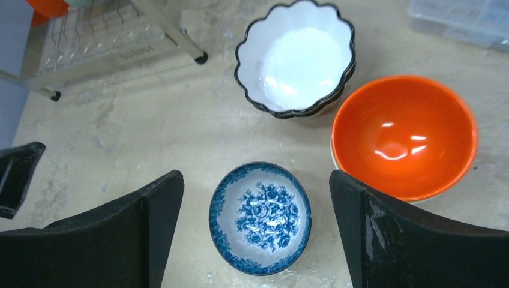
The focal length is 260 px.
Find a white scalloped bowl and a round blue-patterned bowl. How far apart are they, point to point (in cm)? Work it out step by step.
White scalloped bowl: at (294, 53), depth ≈ 33.4 cm
Round blue-patterned bowl: at (260, 209), depth ≈ 32.7 cm
Offset across the image ≈ 20.3 cm
Depth offset = 33.4 - 32.7 = 0.7 cm
Straight-line distance = √(offset across the image² + depth offset²) = √(20.3² + 0.7²) = 20.3 cm
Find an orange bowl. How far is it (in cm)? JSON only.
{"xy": [403, 139], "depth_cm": 25.2}
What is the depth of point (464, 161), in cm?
20.0
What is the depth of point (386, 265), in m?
0.085
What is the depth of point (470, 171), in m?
0.263
